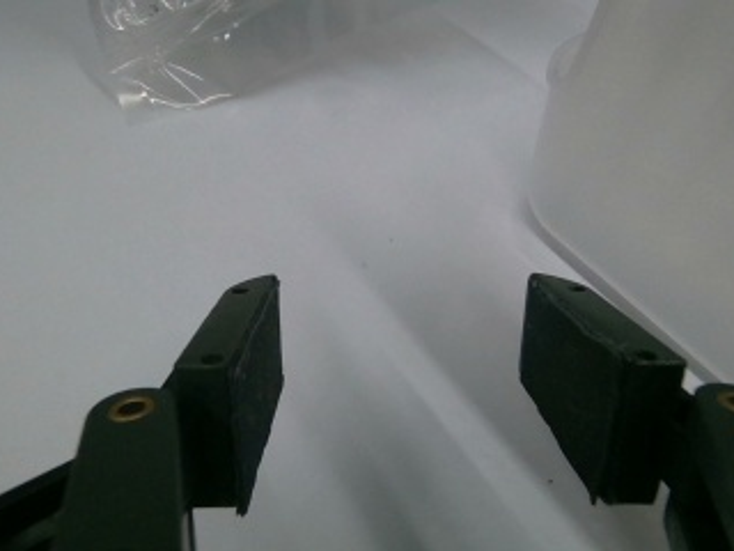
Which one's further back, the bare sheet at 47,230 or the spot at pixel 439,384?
The bare sheet at 47,230.
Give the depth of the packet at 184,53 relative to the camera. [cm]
Around 22.3 centimeters.
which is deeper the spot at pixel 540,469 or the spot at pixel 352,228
The spot at pixel 352,228.
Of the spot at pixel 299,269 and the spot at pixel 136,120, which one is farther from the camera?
The spot at pixel 136,120.
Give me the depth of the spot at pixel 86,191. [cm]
Around 17.8 centimeters.
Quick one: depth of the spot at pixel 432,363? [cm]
Around 14.2 centimeters.
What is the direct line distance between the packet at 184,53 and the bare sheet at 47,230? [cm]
Around 10.5 centimeters.
